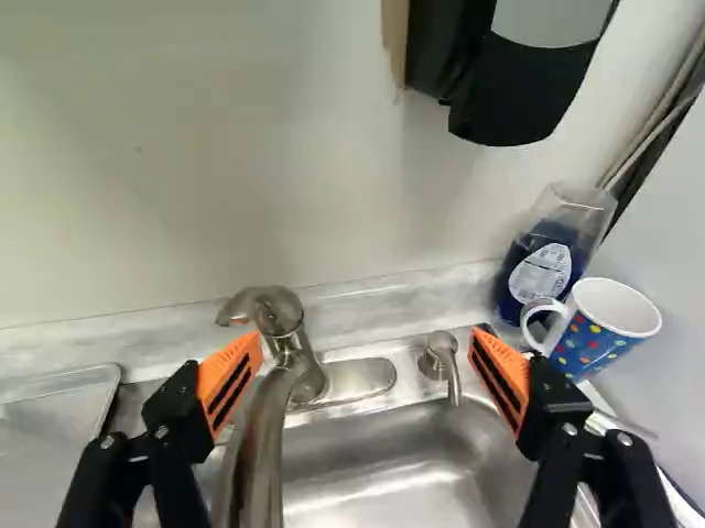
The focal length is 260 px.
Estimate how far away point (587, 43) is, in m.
0.16
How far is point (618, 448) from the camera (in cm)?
9.4
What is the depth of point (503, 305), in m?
0.41
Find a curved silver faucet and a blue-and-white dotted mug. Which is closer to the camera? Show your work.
Curved silver faucet: at (266, 440), depth ≈ 15.4 cm
Blue-and-white dotted mug: at (593, 344), depth ≈ 29.8 cm
Compare the depths: 15.4 < 29.8
Answer: curved silver faucet
